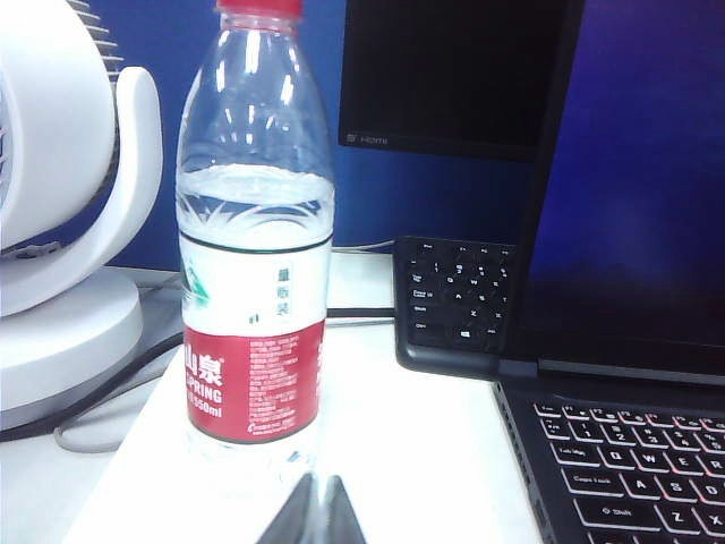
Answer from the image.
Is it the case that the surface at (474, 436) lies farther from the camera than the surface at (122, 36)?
no
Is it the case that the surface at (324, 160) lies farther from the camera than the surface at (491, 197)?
no
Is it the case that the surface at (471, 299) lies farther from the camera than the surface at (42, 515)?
yes
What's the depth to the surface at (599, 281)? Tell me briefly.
Close to 31.4 cm.
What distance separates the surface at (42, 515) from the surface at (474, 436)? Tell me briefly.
23.1 cm or so.
